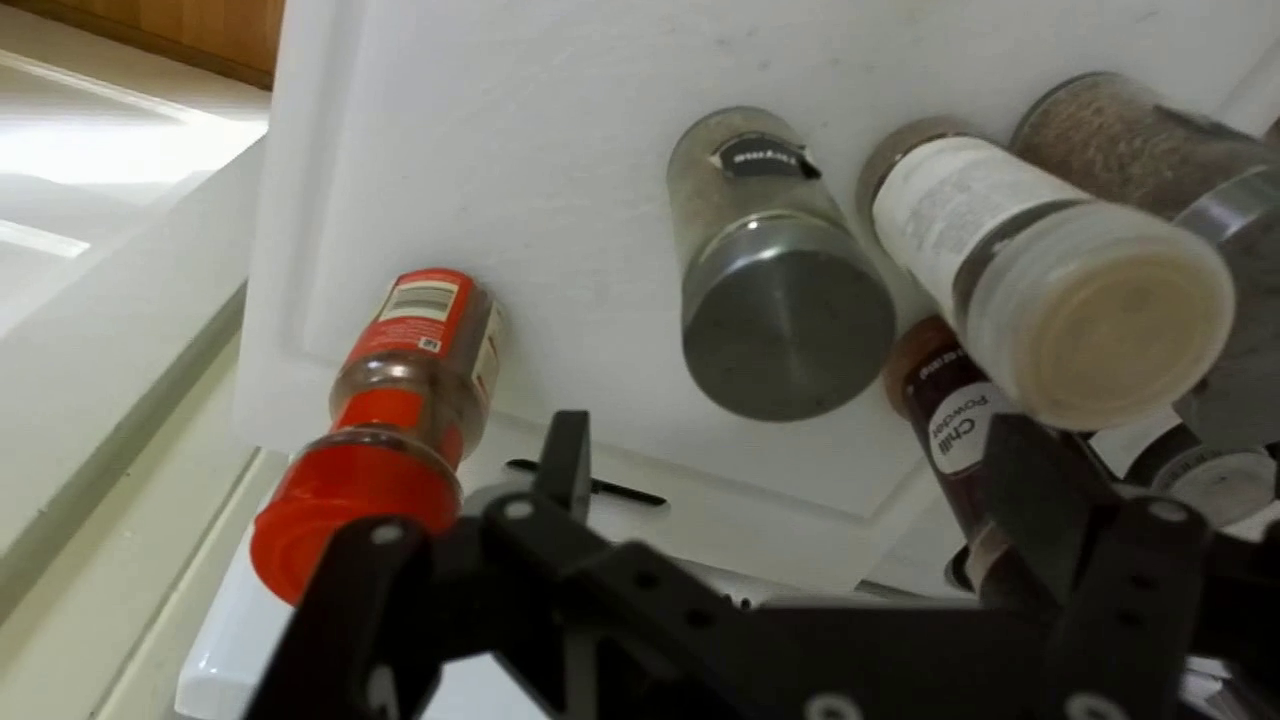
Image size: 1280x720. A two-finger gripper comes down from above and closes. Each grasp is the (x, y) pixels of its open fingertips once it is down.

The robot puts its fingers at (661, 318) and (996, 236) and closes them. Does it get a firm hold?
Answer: No

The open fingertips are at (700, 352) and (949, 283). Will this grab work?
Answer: No

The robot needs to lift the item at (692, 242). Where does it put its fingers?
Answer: [[637, 318], [907, 225]]

